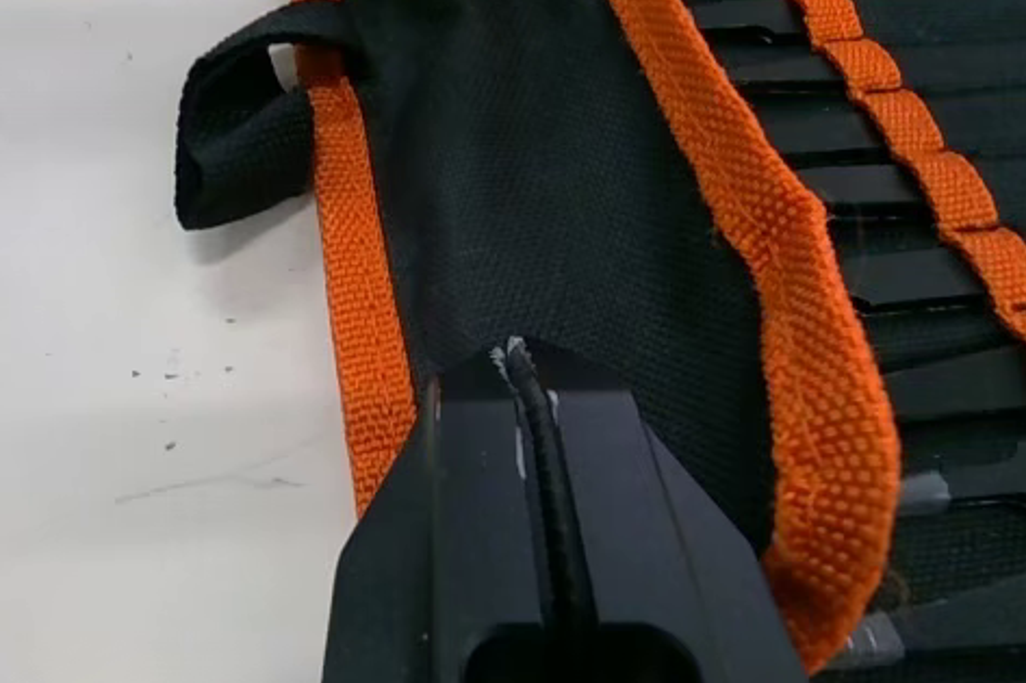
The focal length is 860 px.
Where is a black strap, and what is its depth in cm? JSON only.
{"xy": [241, 129], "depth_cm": 12.5}
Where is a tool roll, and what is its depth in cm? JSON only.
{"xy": [714, 96], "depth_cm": 11.7}
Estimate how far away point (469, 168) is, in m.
0.122
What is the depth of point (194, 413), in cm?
11.6
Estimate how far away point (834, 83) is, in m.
0.140
